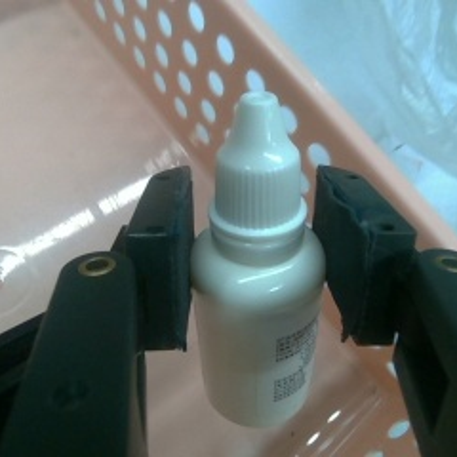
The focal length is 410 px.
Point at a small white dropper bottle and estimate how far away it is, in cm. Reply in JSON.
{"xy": [258, 294], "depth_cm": 8.8}
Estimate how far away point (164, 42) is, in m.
0.154
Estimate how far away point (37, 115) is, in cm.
18.2
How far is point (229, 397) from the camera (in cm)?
10.1
